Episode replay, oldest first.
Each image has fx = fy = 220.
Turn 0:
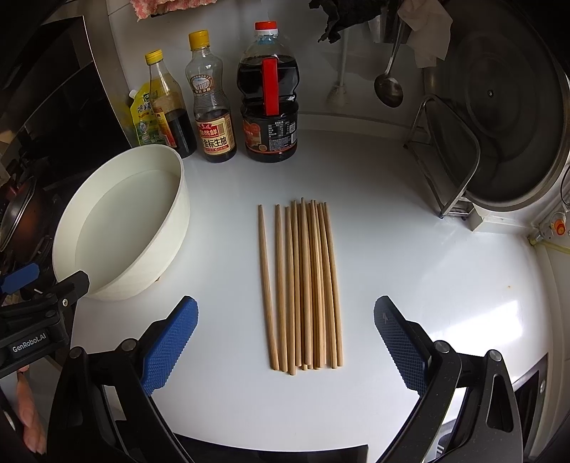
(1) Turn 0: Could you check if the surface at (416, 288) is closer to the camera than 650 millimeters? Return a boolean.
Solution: True
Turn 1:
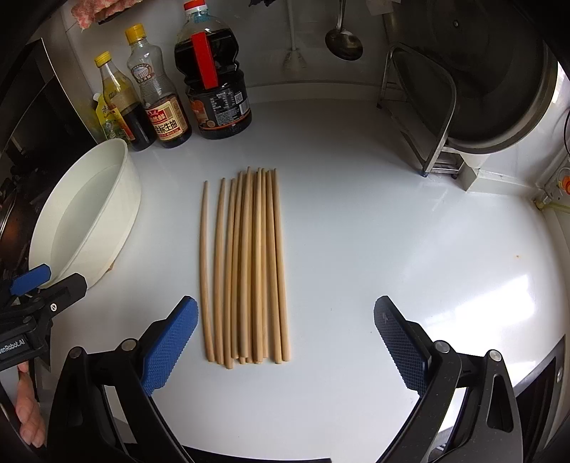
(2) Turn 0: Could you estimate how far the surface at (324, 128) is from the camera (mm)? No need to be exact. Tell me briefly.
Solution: Roughly 447 millimeters.
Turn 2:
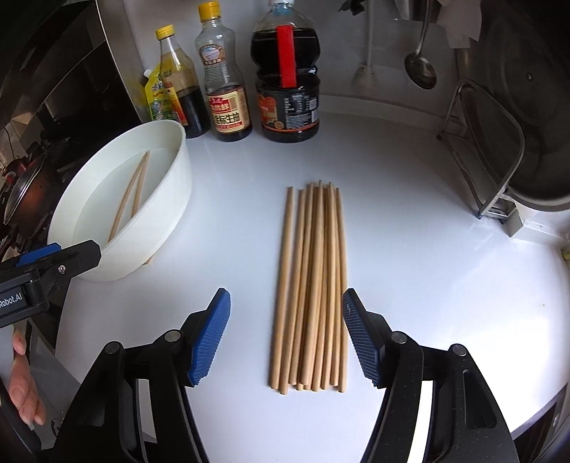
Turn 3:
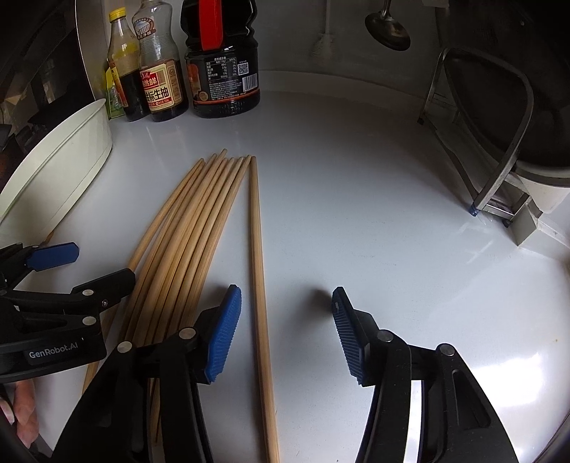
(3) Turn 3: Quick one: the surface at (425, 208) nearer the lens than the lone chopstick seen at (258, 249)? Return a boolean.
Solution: False
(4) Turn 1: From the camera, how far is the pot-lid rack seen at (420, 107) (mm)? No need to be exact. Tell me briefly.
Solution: 249 millimeters from the camera.
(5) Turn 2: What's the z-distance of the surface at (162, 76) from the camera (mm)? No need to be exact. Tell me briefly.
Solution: Approximately 253 millimeters.
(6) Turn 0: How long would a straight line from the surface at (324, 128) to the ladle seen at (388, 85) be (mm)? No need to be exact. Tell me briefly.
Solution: About 185 millimeters apart.
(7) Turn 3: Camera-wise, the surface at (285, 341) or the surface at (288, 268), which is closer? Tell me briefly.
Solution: The surface at (285, 341).
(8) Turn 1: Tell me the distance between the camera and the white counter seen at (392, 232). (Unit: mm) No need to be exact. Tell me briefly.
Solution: 241 millimeters.
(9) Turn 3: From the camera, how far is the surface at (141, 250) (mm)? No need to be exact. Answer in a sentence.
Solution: It's 139 millimeters away.
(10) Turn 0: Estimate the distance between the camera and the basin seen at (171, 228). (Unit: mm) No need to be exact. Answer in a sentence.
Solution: I'd say 246 millimeters.
